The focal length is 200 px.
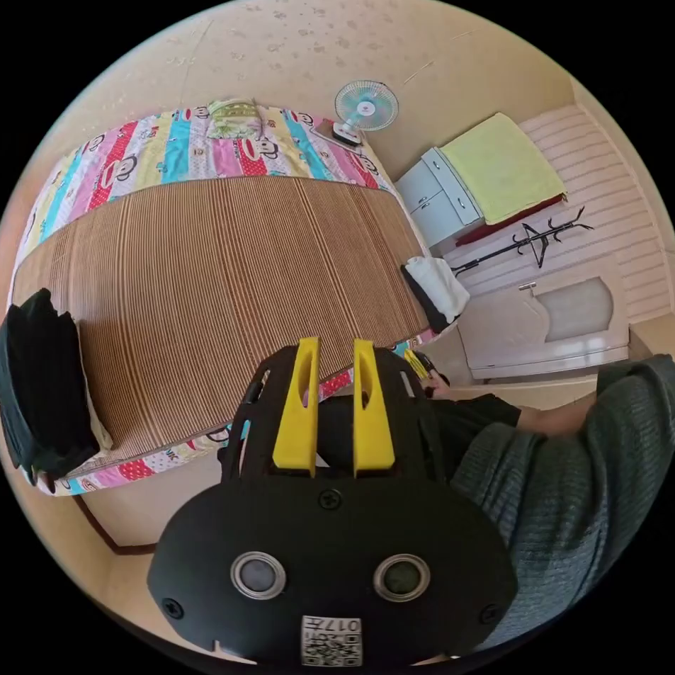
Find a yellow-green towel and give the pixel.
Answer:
(501, 167)

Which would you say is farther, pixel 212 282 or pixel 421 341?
pixel 421 341

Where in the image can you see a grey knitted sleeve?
(563, 479)

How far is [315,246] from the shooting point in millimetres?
595

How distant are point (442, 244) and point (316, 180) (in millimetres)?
1449

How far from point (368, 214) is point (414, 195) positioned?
1295 mm

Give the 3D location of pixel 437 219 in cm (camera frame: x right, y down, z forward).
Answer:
(89.6, -106.9, 149.2)

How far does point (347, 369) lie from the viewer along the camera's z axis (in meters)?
0.574

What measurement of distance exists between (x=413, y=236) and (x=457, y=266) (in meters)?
1.241

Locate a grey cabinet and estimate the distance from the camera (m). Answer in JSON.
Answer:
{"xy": [439, 200], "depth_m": 1.398}

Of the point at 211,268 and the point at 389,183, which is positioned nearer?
the point at 211,268

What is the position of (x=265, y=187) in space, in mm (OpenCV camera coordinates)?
(-247, -512, 544)

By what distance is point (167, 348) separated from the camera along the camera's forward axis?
1.168ft

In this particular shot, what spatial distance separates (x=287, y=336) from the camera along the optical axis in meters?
0.503

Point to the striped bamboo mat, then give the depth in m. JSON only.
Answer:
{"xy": [216, 295], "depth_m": 0.431}

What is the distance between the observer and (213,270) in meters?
0.434

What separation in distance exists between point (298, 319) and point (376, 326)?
264 millimetres

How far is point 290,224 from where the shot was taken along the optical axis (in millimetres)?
564

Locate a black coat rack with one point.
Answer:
(530, 241)

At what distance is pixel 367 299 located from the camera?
0.652 metres

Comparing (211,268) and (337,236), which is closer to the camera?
(211,268)

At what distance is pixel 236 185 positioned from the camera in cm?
49.3

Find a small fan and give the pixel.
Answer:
(365, 107)
